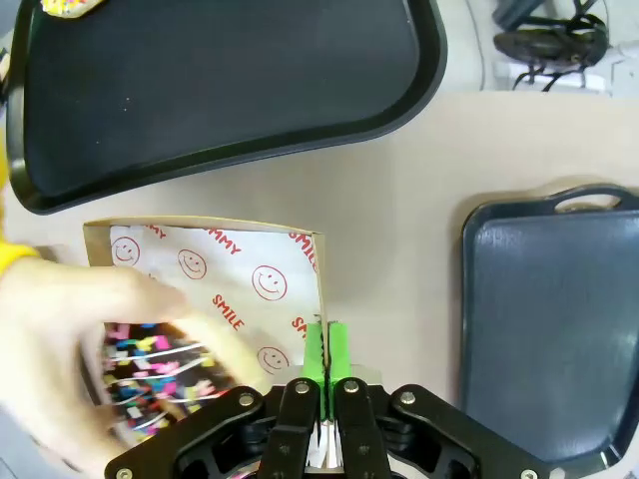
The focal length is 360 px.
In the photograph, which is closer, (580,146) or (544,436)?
(580,146)

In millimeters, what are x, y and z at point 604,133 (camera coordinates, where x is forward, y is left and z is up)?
(279, -295, 118)

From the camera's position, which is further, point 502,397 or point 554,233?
point 502,397

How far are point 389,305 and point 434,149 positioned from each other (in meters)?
0.157

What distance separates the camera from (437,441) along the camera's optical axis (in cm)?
8.2

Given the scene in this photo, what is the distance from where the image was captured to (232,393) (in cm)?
9.9

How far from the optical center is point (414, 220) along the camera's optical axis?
0.328m

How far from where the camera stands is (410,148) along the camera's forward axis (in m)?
0.315

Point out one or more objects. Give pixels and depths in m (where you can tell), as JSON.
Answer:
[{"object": "dark sprinkled donut", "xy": [151, 380]}, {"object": "paper-lined cardboard box", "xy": [250, 264], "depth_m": 0.152}]

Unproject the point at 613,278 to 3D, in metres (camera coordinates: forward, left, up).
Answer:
(0.303, -0.322, -0.035)

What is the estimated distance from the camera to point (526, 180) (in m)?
0.305

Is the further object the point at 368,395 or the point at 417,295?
the point at 417,295

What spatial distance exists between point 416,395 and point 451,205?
25.7cm

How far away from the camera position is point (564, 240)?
0.305 metres

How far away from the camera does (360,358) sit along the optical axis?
1.200ft

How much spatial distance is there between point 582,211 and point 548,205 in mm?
51

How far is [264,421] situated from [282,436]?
14mm

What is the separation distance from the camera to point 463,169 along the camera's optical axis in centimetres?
31.2
